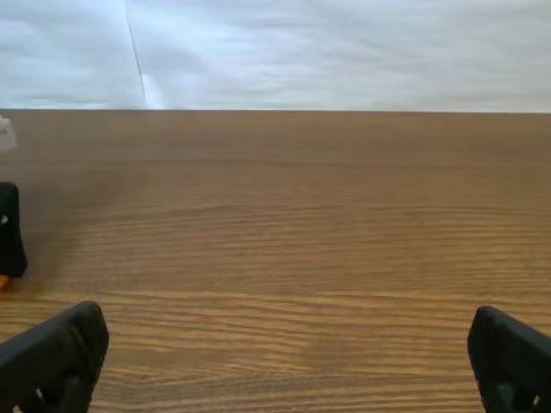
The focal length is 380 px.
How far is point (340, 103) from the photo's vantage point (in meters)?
0.608

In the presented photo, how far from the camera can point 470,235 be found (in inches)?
14.42

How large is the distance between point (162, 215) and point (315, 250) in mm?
167

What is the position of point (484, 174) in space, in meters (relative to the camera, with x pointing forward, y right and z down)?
(0.454, 0.258, -0.039)

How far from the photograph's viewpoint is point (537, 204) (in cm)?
40.6

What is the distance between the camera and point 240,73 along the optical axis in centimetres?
58.6

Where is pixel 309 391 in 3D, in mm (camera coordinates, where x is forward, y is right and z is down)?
(247, 23, 123)

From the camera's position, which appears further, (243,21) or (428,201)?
(243,21)

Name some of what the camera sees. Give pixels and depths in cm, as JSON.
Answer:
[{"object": "white backdrop", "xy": [381, 52], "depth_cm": 55.6}]

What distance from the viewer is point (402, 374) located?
0.835ft

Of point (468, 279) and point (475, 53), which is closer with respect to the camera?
point (468, 279)

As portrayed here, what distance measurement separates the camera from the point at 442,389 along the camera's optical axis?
245 millimetres

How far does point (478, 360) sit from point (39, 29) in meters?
0.684

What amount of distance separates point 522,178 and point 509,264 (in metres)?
0.169

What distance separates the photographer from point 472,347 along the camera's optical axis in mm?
96

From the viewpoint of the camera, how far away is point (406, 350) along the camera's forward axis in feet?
0.881

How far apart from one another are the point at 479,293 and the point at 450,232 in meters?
0.078

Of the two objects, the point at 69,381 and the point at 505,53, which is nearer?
the point at 69,381
